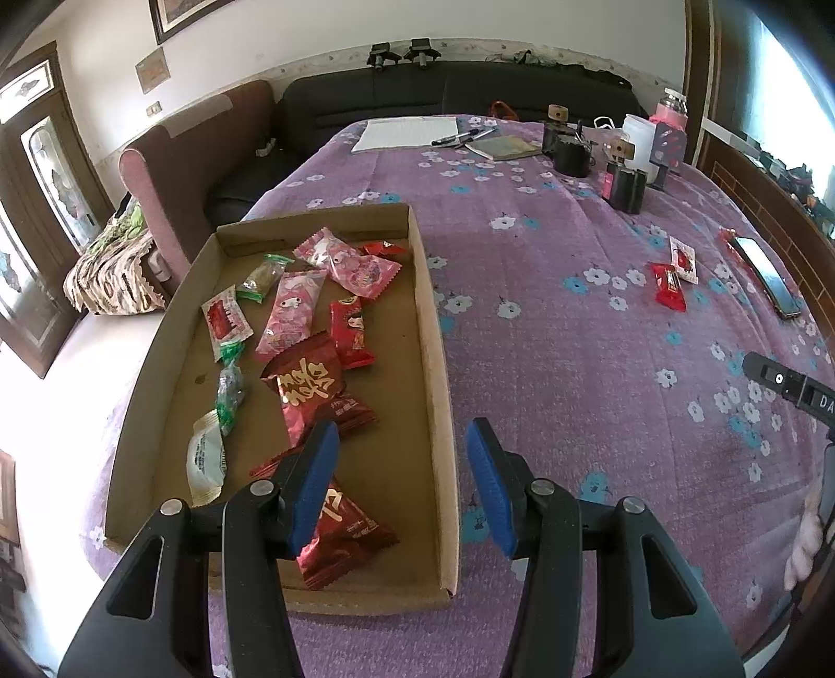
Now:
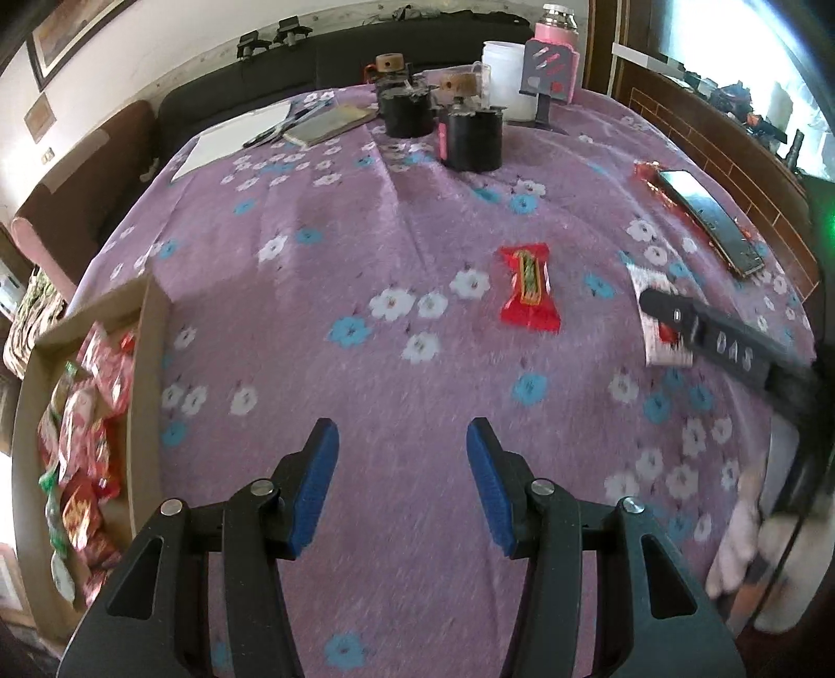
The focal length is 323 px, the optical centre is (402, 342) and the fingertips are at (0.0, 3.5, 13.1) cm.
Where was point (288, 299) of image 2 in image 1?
[529, 257]
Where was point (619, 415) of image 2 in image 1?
[716, 364]
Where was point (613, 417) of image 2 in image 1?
[713, 364]
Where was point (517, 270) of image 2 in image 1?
[662, 275]
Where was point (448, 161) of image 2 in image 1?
[609, 201]
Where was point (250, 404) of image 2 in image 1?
[515, 312]
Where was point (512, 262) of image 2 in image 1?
[657, 271]
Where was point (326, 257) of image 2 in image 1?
[547, 239]
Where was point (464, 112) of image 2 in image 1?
[627, 170]
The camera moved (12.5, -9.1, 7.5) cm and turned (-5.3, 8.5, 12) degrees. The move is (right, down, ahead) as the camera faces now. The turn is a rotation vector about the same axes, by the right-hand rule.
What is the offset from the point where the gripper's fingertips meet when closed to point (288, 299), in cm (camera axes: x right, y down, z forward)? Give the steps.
In image 1: (529, 257)
Lens distortion: too large to triangulate
Estimated depth ~ 19.6 cm
Right of the camera ~ -7.2 cm
Down from the camera ~ -2.7 cm
From the fingertips = (right, down, depth) - fingertips = (-7.2, -2.7, 19.6) - (0.0, 3.5, 13.1) = (-7.2, -6.2, 6.5) cm
Would the fingertips close on that exact spot? no
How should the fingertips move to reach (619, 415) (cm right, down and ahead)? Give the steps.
In image 1: (716, 364)
Lens distortion: too large to triangulate
Estimated depth ~ 13.9 cm
Right of the camera ~ 11.4 cm
Down from the camera ~ 3.9 cm
From the fingertips = (right, down, depth) - fingertips = (11.4, 3.9, 13.9) - (0.0, 3.5, 13.1) = (11.4, 0.4, 0.8) cm
Would the fingertips close on that exact spot? no
